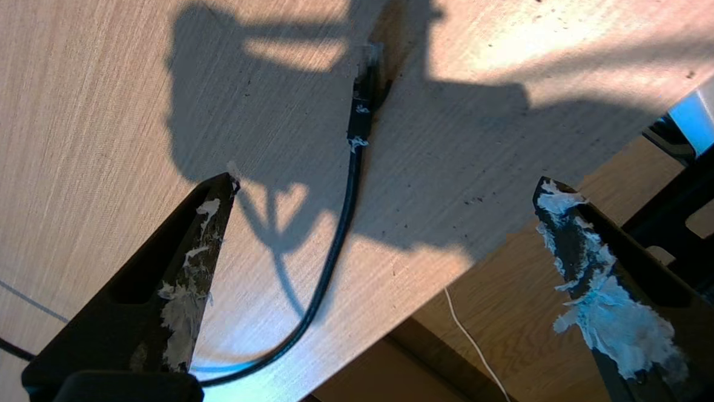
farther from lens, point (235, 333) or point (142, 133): Point (235, 333).
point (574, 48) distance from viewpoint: 15.3 cm.
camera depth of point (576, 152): 17.1 cm.
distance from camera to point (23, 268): 32.3 cm.
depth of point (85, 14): 20.1 cm.
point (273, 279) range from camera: 25.9 cm.
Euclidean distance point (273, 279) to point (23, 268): 23.4 cm.
